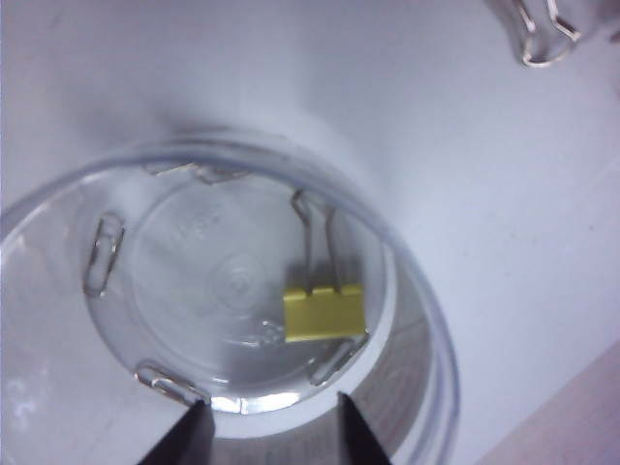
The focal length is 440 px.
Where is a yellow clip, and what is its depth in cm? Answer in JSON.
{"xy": [325, 314], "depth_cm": 13.7}
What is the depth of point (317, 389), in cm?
15.3
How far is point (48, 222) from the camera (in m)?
0.132
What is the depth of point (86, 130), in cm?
12.7
